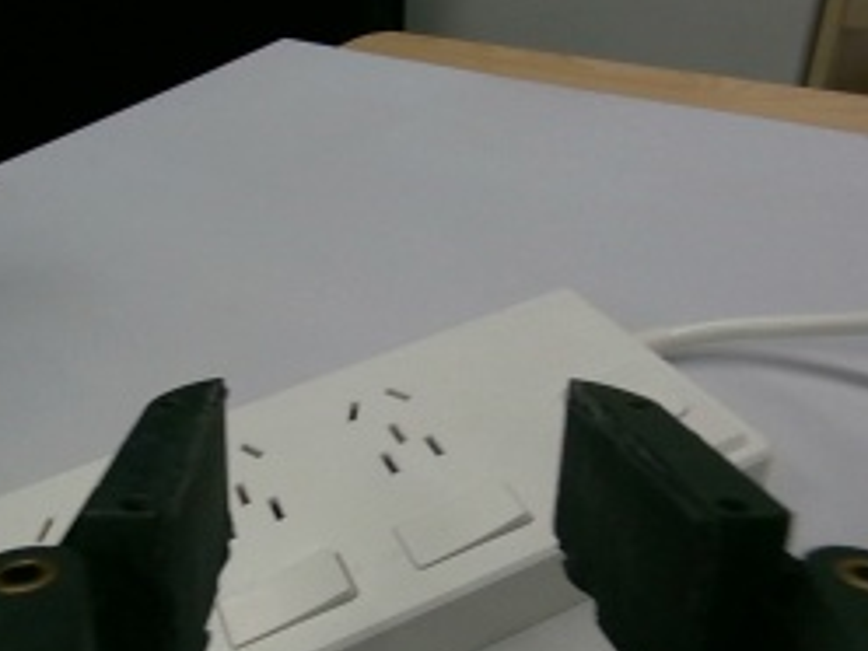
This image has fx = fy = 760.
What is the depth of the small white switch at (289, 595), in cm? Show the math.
Actual size: about 2.8 cm
Edge pixels: (226, 625), (344, 571)
Apparent size = sqrt((344 - 226)^2 + (625 - 571)^2) = 130 px
Distance from the camera = focal length * actual size / apparent size = 760 * 2.8 / 130 = 16.4 cm
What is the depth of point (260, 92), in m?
0.507
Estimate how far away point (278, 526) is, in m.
0.183
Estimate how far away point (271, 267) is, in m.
0.326
